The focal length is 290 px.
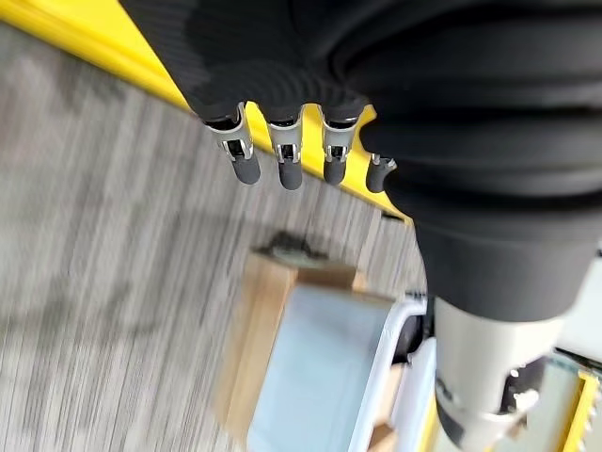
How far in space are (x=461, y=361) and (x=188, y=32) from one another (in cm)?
10.1

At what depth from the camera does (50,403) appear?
534 mm

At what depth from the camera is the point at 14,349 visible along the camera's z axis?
49.0 centimetres

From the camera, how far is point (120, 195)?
54.4cm

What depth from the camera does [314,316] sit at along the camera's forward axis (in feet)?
1.987

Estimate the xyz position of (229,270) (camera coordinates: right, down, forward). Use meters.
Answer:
(-0.192, 0.068, 0.718)

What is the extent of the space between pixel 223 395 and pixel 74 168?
61.0 cm

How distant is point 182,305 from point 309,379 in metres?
0.320

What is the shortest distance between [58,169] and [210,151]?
26.3 cm

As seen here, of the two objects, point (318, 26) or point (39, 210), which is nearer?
point (318, 26)

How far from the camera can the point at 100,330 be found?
565mm

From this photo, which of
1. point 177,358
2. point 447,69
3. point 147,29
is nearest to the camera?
point 447,69

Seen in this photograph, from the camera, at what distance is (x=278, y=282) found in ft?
2.252

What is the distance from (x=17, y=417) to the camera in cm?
50.6

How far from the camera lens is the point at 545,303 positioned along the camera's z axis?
6.0 cm

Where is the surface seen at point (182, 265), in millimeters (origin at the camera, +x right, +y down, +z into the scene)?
(-272, 48, 639)

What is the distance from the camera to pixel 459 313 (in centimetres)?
7.0

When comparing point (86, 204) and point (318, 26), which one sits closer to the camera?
point (318, 26)

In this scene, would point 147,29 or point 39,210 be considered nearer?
point 147,29

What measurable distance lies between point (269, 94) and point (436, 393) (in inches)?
3.97

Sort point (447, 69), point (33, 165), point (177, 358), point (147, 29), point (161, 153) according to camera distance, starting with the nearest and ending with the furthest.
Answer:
point (447, 69), point (147, 29), point (33, 165), point (161, 153), point (177, 358)

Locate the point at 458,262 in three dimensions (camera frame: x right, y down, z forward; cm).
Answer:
(3.2, 0.4, 6.3)
